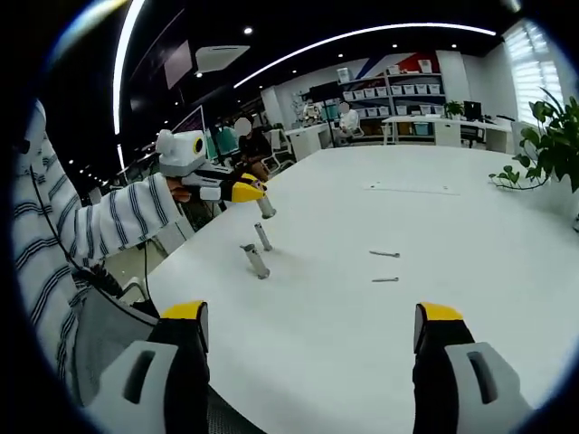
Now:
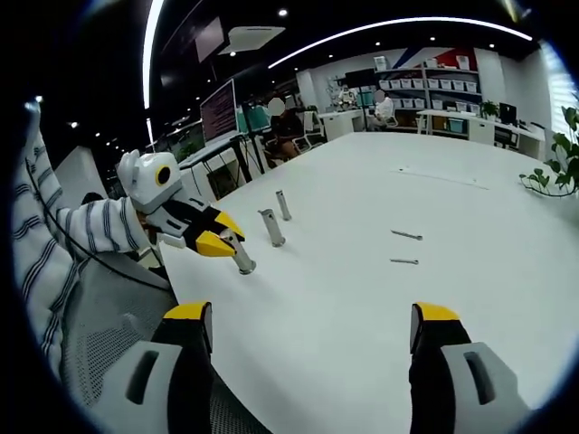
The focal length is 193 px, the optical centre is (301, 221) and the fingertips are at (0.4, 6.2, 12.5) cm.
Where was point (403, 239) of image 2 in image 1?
[382, 258]
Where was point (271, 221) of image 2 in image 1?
[255, 256]
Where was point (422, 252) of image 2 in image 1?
[401, 268]
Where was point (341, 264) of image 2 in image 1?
[326, 290]
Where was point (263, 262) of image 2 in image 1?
[250, 296]
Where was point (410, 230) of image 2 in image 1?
[387, 248]
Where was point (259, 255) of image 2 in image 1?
[245, 289]
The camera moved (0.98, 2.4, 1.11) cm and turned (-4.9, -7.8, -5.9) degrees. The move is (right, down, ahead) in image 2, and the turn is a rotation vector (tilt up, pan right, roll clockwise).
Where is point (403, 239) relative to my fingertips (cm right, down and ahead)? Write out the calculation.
Match in image 1: (382, 258)
Lens distortion: too large to triangulate
Estimated depth ~ 26.4 cm
Right of the camera ~ 15.5 cm
Down from the camera ~ 2.7 cm
From the fingertips = (right, down, depth) - fingertips = (15.5, 2.7, 26.4) - (0.4, 6.2, 12.5) = (15.1, -3.5, 13.9) cm
Between the fingers? no
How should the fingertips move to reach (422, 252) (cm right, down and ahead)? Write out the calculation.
Match in image 1: (401, 268)
Lens distortion: too large to triangulate
Estimated depth ~ 23.1 cm
Right of the camera ~ 16.9 cm
Down from the camera ~ 4.4 cm
From the fingertips = (right, down, depth) - fingertips = (16.9, 4.4, 23.1) - (0.4, 6.2, 12.5) = (16.5, -1.8, 10.6) cm
Between the fingers? no
